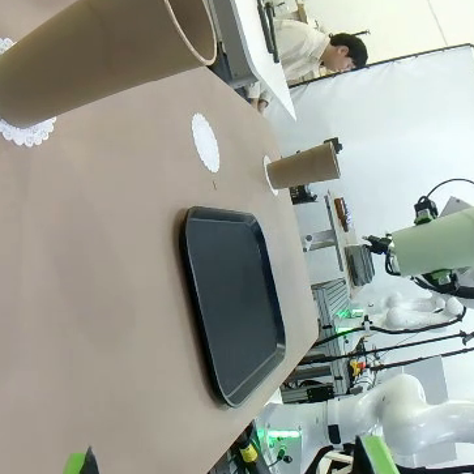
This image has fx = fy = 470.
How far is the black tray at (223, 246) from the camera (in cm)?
68.3
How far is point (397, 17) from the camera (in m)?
3.517
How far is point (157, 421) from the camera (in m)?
0.441
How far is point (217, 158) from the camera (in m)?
0.768
